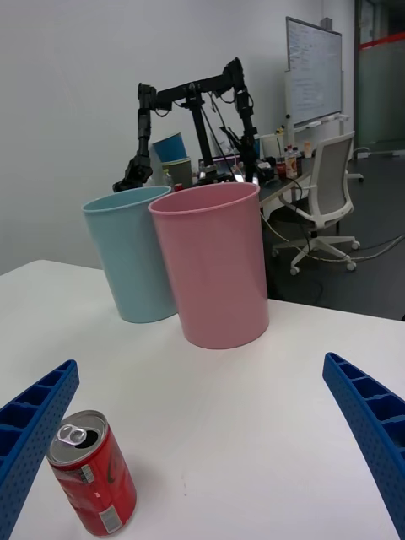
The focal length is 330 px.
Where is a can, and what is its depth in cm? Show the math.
Pixel: (89, 481)
Edges: (62, 487), (124, 460)
Apparent size = √((124 − 62)² + (487 − 460)²) = 68 px
True size ≈ 5.4 cm
Distance = focal length × true size / apparent size = 330 × 5.4 / 68 = 26.2 cm
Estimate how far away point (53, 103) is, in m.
1.63
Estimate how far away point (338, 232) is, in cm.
313.1
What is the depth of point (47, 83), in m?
1.59
